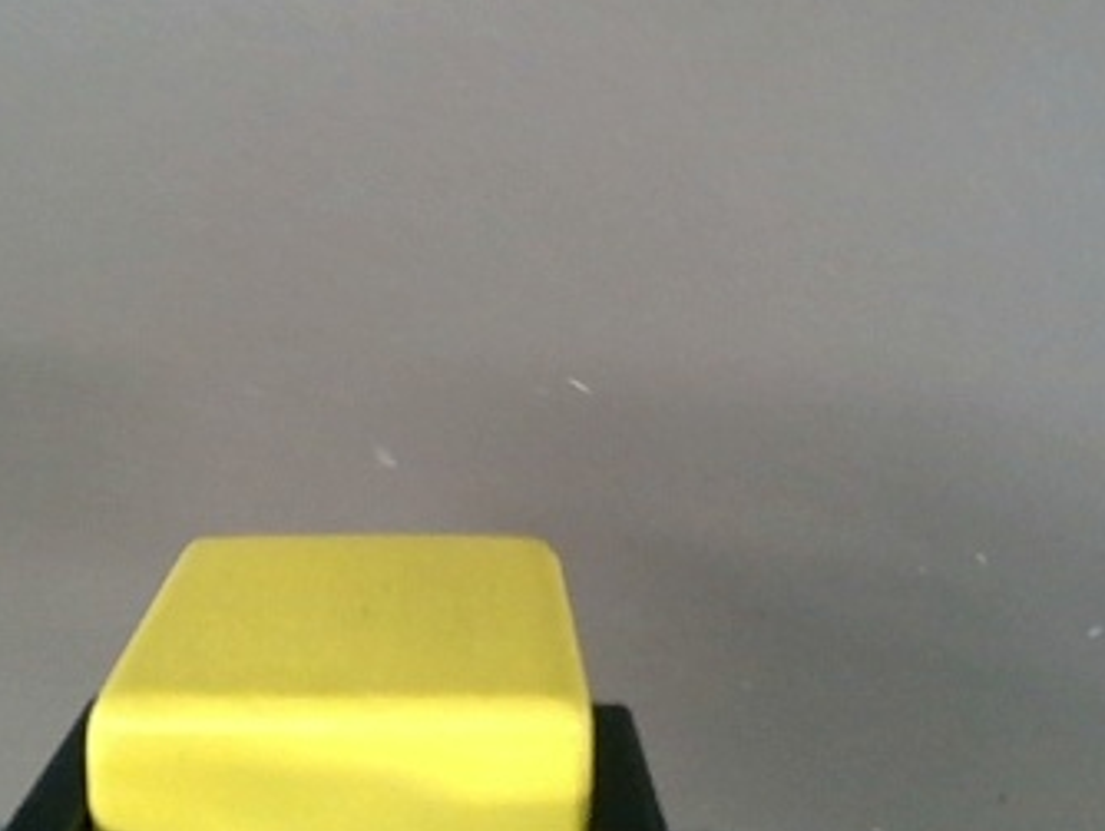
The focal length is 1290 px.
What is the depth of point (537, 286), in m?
0.326
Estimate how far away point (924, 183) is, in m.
0.315
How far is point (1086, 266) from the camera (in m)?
0.316
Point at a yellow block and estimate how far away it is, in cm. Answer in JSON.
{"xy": [335, 723], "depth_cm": 12.5}
